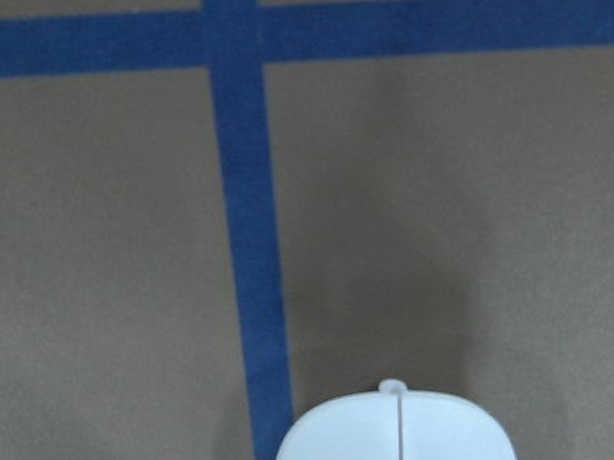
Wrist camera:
Measured from the camera, the point at (102,439) is 14.6 centimeters away.
A straight line from the point at (102,439) to the point at (353,138) would be 9.0 centimeters long.
The 3D distance between the point at (403,380) and the point at (108,417) comes to 6.8 centimeters.
From the look of it, the point at (108,417) is 14.4 centimeters from the camera.
Between the point at (3,440) and the point at (353,138), the one more in the foreground is the point at (353,138).
The point at (394,114) lies at a distance from the point at (3,440) of about 11.4 centimeters.
The z-distance from the camera to the point at (394,114) is 12.3 centimeters.
